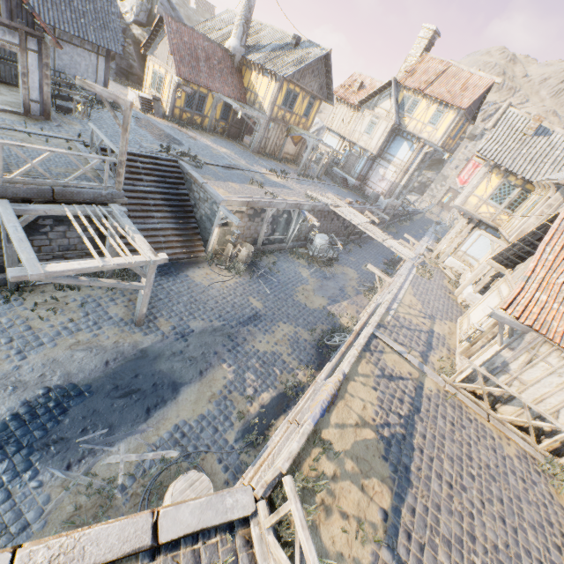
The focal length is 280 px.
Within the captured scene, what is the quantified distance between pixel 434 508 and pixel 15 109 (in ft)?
62.1

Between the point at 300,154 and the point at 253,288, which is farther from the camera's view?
the point at 300,154

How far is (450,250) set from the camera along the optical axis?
20141 millimetres

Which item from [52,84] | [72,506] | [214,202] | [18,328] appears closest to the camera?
[72,506]

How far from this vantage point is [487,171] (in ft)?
57.2

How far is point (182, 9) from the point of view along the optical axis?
245 feet

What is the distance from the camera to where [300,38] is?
22.1 meters

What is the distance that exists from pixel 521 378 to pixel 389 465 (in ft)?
18.0

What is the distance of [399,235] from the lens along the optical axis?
32906mm

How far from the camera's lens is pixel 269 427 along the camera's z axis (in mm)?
9008

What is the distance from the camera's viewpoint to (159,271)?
1270 centimetres

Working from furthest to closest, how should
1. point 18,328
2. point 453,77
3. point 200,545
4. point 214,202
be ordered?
point 453,77 > point 214,202 > point 18,328 > point 200,545

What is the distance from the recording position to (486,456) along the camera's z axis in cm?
744

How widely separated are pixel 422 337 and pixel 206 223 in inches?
446

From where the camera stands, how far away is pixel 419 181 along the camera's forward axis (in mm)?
57719

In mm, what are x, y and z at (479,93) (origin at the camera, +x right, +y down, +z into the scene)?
(16300, -15502, 23234)

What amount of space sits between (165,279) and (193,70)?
1685 centimetres

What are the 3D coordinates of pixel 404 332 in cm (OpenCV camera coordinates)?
(467, 194, 1079)

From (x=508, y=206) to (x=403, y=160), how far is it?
12.5 m

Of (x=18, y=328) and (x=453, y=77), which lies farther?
(x=453, y=77)

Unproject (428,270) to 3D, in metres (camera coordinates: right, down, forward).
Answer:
(9.51, -0.77, 18.28)

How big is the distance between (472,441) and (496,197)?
16042 mm

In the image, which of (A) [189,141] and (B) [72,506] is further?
(A) [189,141]
